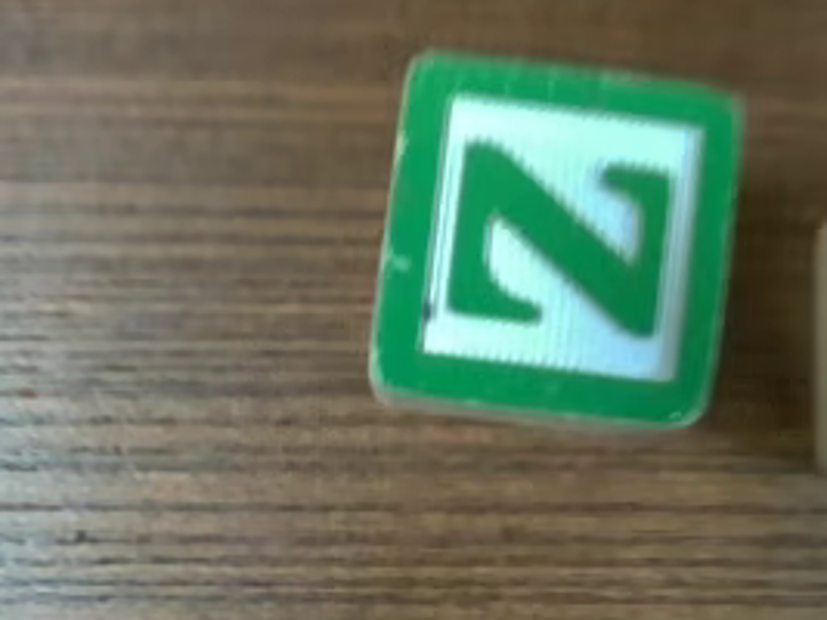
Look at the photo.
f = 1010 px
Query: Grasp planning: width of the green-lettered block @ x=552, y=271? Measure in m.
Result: ~0.030 m
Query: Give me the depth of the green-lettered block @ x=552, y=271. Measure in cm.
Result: ~9.0 cm
